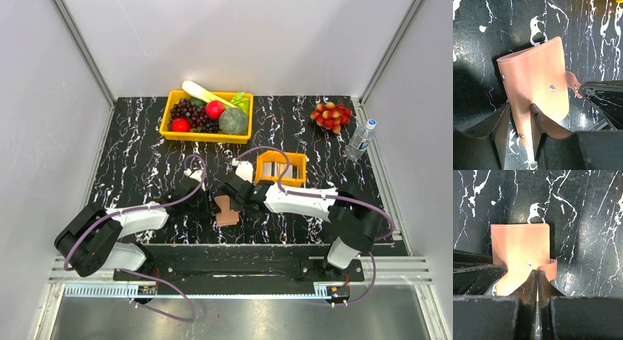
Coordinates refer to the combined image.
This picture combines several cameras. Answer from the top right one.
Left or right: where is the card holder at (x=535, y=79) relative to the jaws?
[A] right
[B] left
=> A
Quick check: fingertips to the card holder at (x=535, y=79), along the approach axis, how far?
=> 0.015 m.
